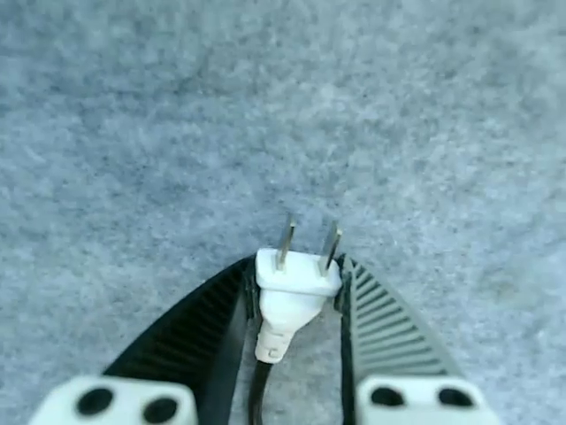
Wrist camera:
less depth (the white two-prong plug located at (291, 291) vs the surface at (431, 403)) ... surface at (431, 403)
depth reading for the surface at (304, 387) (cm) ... 14.8
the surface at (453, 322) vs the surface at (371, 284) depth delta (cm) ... 2.5
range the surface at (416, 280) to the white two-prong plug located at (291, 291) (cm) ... 4.2
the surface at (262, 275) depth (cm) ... 11.4
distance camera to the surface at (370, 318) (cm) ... 9.8
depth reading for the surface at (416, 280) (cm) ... 12.8
